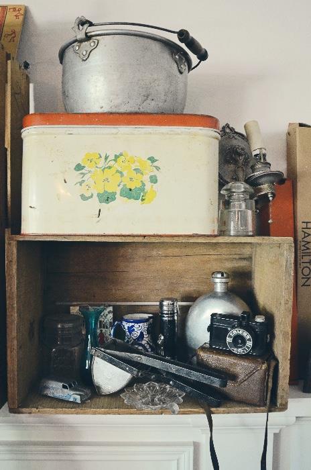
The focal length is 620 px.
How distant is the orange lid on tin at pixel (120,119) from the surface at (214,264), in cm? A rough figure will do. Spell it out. Thirty-seven centimetres.
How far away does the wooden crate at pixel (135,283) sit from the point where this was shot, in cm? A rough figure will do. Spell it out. One hundred twenty-one centimetres.
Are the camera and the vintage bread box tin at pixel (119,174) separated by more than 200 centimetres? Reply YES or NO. NO.
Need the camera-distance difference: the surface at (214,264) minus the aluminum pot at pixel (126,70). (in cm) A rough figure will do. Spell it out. Twenty-one centimetres.
